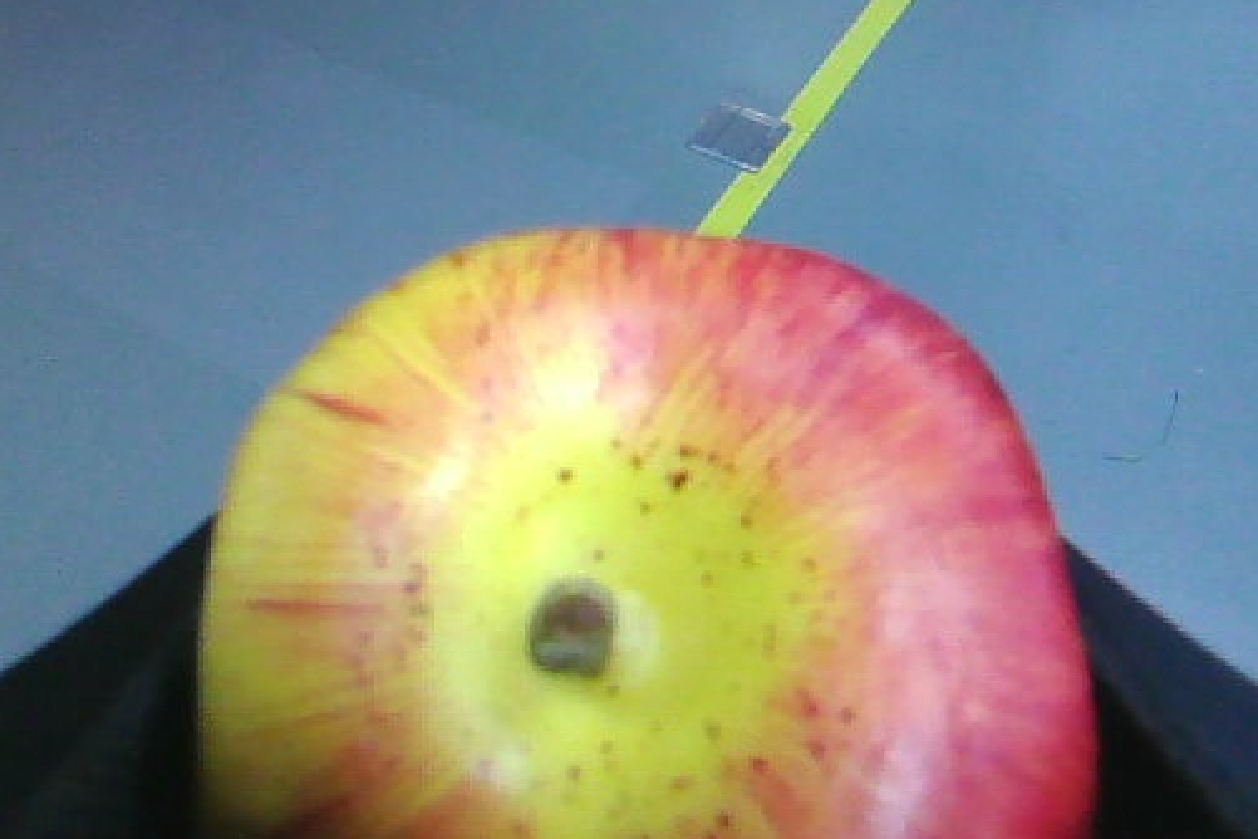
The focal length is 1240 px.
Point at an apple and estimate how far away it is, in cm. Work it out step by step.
Location: (636, 586)
Opposite edges: (209, 570), (1065, 570)
Size in pixels = 1065 − 209 = 856 px
Real size ≈ 6.4 cm
Distance = focal length × real size ÷ size in pixels = 1240 × 6.4 ÷ 856 = 9.3 cm
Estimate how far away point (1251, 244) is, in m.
1.645
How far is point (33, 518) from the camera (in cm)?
141.6
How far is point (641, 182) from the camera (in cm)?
176.1
